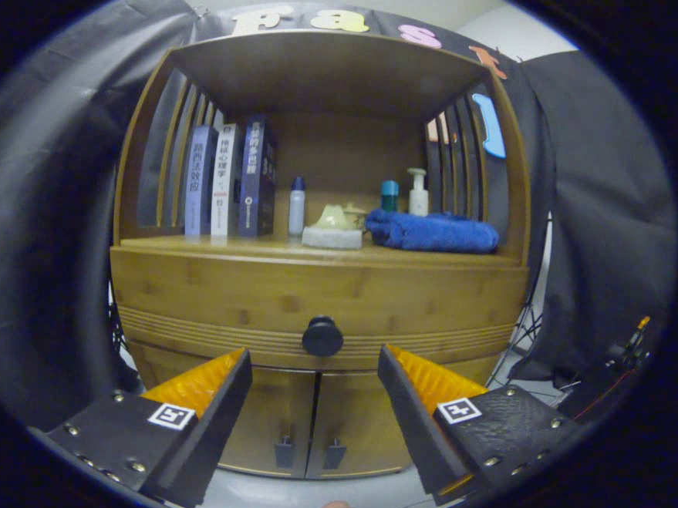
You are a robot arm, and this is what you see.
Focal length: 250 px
Comparing pixel (207, 191) and pixel (440, 328), the more distant object is pixel (207, 191).
Of pixel (328, 417) and pixel (229, 184), the one farther from the camera is pixel (229, 184).
The range from the camera to pixel (189, 331) is 23.4 cm.
In this image, the depth of pixel (310, 83) is roughly 40.7 cm.
The z-distance from the camera to pixel (270, 172) is 50.0 cm.
The direct distance between pixel (310, 83) and pixel (229, 184) works out to 29.9 cm.
